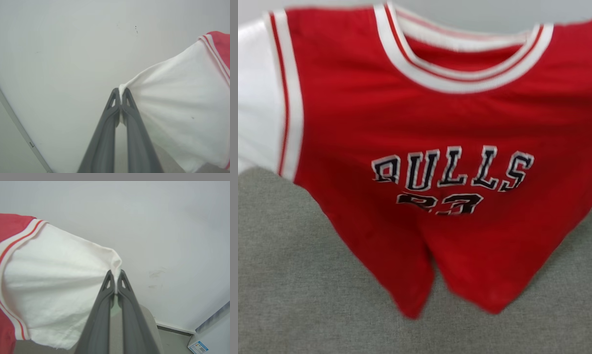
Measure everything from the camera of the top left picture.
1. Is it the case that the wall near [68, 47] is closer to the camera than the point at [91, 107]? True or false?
True
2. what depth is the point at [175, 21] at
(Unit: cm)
In this image, the depth of the point at [175, 21] is roughly 51.8 centimeters.
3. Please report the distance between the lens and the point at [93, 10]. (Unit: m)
The point at [93, 10] sits 0.505 meters from the camera.
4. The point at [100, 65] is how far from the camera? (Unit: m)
Seen from the camera, the point at [100, 65] lies at a depth of 0.597 meters.
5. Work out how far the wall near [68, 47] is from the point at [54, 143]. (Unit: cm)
The vector from the wall near [68, 47] to the point at [54, 143] has a length of 54.3 centimeters.
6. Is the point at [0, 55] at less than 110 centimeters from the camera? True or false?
True
